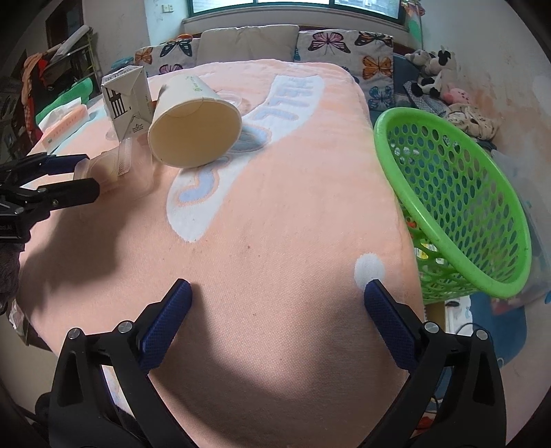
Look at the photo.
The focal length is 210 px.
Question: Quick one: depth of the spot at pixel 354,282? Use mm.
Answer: ~110 millimetres.

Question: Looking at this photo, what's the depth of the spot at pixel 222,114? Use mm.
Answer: ~139 millimetres.

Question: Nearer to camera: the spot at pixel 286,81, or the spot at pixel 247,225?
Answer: The spot at pixel 247,225.

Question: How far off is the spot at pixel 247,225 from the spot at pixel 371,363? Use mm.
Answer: ~109 millimetres.

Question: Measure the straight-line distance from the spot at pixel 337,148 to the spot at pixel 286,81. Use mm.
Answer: ~237 millimetres.

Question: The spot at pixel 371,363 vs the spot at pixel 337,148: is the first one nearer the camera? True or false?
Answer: True.

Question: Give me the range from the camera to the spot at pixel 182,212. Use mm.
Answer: ~142 millimetres.

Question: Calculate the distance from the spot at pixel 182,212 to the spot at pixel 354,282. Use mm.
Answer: ~123 millimetres.

